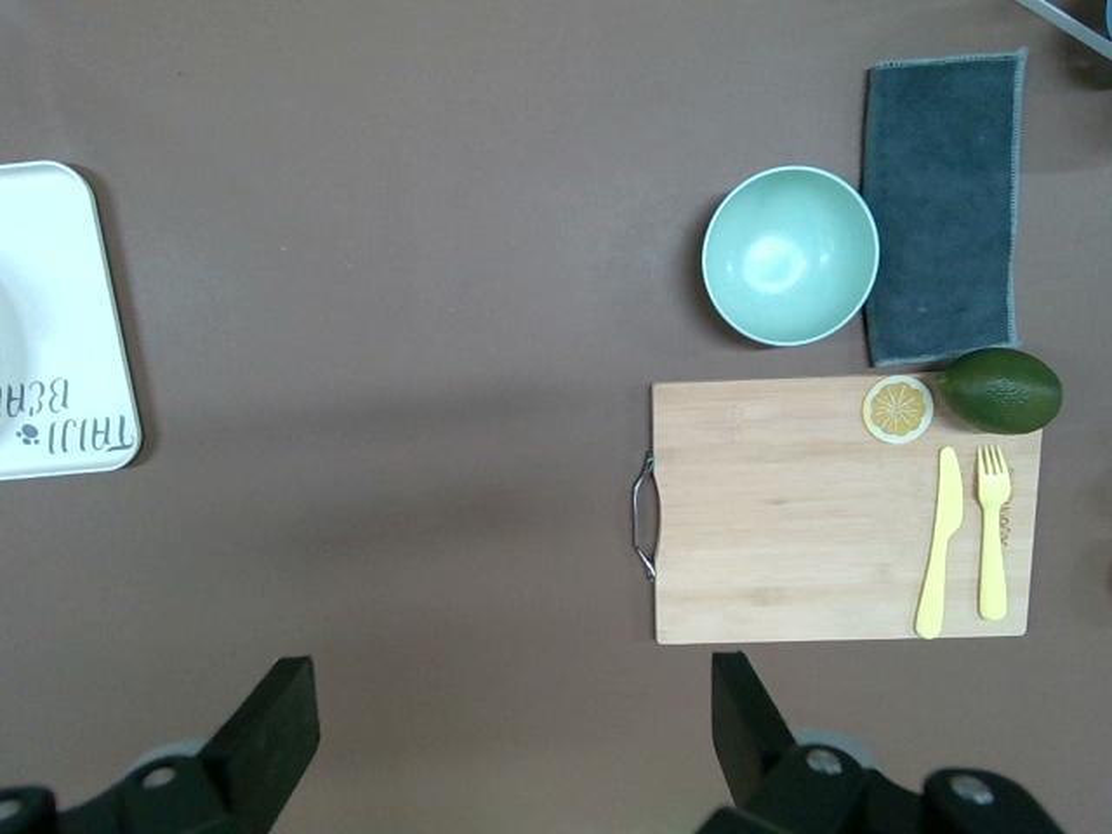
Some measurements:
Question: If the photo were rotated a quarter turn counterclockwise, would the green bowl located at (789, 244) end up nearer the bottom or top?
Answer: top

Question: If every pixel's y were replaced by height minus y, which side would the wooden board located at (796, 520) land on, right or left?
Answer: right

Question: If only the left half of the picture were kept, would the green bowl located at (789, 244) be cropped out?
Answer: yes

